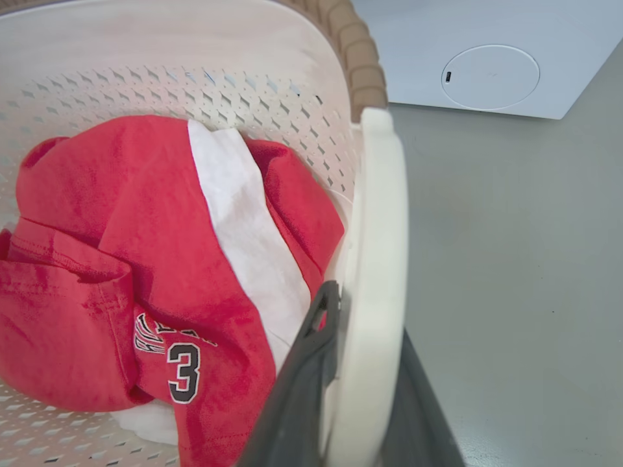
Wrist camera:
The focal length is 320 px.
farther from camera (the spot at pixel 431,354 vs the spot at pixel 215,99) ... The spot at pixel 431,354.
distance camera to the spot at pixel 239,312 ... 0.189 metres.
the spot at pixel 612,359/the spot at pixel 53,290 closer to camera ... The spot at pixel 53,290.
the spot at pixel 590,409 depth ... 0.318 metres.
the spot at pixel 240,262 depth ... 0.191 metres.
direct distance the spot at pixel 431,354–the spot at pixel 53,290 ... 0.373 metres.
